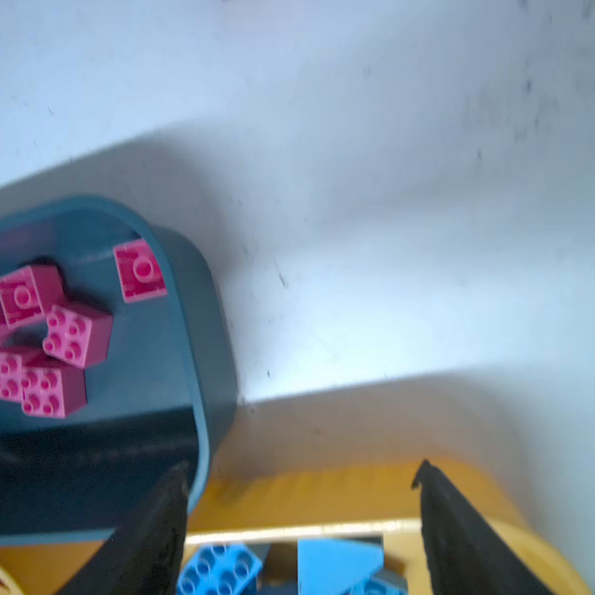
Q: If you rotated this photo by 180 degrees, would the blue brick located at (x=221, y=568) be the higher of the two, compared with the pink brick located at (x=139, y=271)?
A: Yes.
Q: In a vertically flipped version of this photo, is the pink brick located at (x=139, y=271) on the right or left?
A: Left.
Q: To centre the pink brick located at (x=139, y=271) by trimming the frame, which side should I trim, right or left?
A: Right.
